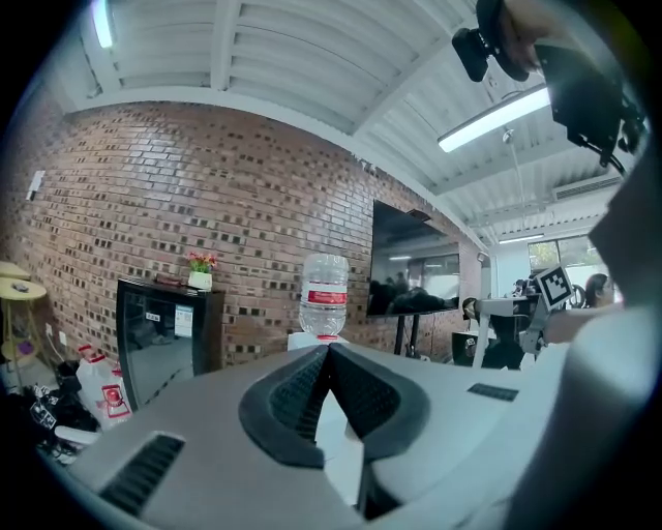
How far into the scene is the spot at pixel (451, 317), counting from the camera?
2.31 meters.
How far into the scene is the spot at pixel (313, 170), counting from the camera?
1.25 meters.
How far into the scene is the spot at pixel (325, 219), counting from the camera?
1.25 meters.
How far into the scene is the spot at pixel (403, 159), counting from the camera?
2.05 meters.
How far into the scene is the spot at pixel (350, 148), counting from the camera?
1.51 meters.
